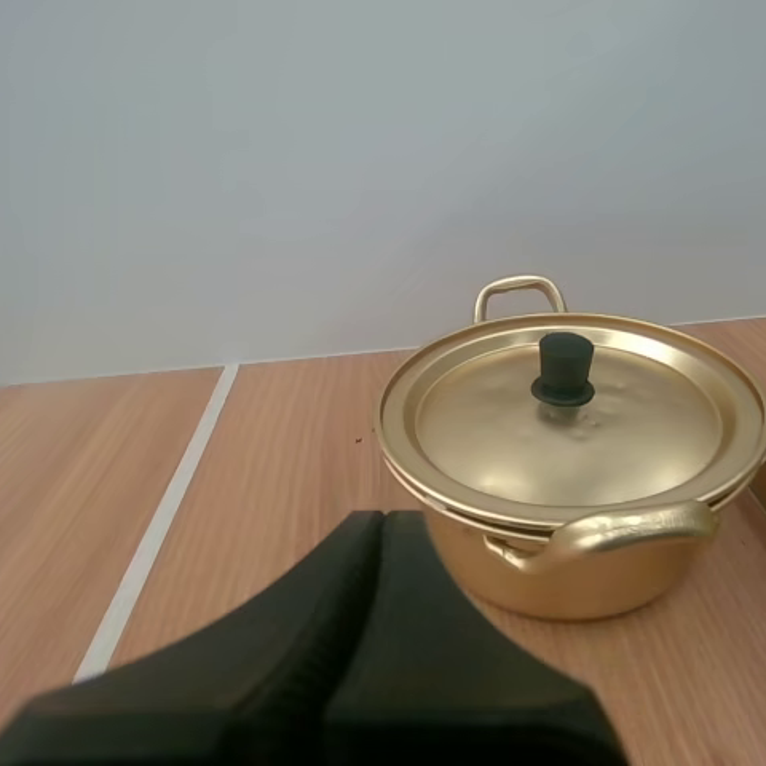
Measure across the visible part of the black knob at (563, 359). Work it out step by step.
Actual size: about 3.1 cm
Edge pixels: (563, 332), (563, 406)
Size in pixels = 406 - 332 = 74 px
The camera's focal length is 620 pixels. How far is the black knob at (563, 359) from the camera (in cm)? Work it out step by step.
Distance from the camera = focal length * actual size / size in pixels = 620 * 3.1 / 74 = 26.0 cm
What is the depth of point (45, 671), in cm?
25.6
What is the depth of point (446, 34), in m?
0.369
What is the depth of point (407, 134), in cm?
39.9
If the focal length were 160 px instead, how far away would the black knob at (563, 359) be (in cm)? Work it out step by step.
Distance from the camera = focal length * actual size / size in pixels = 160 * 3.1 / 74 = 6.7 cm
